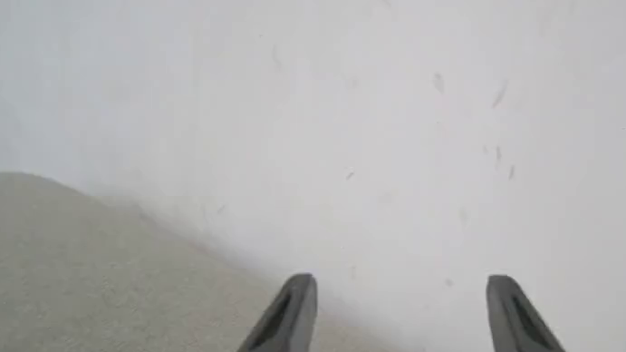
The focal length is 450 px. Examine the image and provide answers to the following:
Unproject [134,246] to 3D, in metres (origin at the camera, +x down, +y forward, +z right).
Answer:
(0.081, 0.538, -0.197)

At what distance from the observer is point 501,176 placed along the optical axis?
41.6cm

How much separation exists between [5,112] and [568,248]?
101.7 cm

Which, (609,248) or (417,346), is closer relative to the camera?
(609,248)

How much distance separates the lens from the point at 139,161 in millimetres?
763

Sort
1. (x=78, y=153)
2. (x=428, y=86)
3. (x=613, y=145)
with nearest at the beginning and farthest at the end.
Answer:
(x=613, y=145), (x=428, y=86), (x=78, y=153)

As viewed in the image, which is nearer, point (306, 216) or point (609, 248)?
point (609, 248)

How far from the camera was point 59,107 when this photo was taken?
33.24 inches

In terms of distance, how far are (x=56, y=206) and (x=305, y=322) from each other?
0.583 meters

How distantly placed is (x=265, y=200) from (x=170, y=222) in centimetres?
22.3

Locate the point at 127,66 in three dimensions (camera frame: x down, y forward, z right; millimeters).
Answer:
(-149, 699, -253)

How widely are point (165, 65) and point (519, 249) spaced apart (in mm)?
508

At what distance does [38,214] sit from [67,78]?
1.005 feet

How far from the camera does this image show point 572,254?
1.292 ft

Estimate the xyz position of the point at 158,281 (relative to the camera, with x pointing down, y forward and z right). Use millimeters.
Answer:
(109, 480, -155)

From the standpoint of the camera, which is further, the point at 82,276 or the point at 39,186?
the point at 39,186

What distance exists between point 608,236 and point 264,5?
0.430 meters

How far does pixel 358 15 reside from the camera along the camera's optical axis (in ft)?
1.507

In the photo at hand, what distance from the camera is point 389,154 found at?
1.595ft

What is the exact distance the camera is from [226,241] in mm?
705

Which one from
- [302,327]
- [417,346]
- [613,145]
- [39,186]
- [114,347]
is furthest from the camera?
[39,186]

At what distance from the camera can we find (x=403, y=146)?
0.471 m

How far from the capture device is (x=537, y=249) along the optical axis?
0.413 metres
